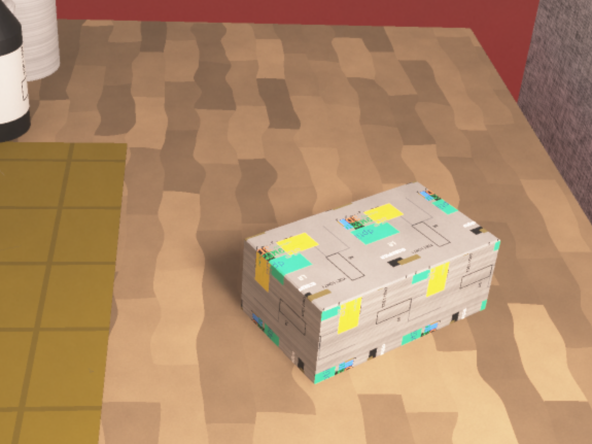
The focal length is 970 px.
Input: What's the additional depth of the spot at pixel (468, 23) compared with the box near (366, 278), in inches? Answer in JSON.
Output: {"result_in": 85.5}
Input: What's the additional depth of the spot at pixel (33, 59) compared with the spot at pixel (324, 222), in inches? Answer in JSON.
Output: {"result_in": 8.6}
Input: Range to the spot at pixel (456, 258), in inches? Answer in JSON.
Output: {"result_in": 20.3}
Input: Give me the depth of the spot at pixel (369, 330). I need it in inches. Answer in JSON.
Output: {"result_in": 19.8}
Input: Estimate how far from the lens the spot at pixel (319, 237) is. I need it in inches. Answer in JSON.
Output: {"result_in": 20.5}
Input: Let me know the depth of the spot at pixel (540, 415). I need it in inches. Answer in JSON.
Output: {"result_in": 19.4}
